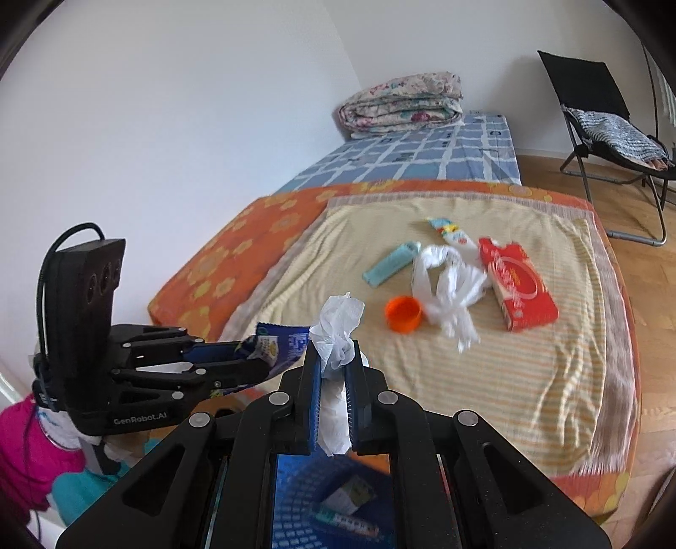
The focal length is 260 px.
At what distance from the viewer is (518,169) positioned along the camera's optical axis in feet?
1.866

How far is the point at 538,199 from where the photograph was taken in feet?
1.432

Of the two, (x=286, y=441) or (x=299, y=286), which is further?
(x=299, y=286)

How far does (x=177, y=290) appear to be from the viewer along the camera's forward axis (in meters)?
0.710

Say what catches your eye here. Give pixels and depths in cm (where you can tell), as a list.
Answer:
- folded quilt [402, 104]: 115.1 cm
- basket [296, 498]
- crumpled white tissue [338, 321]

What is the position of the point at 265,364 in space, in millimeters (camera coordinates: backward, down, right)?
(-172, 58, -46)

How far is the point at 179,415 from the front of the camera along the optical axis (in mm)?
111

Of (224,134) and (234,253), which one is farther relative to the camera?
(224,134)

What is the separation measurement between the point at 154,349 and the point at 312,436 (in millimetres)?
159

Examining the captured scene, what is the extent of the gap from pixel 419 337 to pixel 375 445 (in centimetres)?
25.8

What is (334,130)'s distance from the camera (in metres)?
1.389

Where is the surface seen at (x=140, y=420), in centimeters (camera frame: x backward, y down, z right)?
(-9.3, 7.3, -10.0)

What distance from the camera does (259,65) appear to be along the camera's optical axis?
0.889 m

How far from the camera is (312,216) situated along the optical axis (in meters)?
0.690

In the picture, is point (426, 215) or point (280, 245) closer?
point (426, 215)

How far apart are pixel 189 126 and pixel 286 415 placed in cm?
105.3

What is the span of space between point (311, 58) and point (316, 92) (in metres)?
0.260

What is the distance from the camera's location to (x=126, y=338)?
154 mm
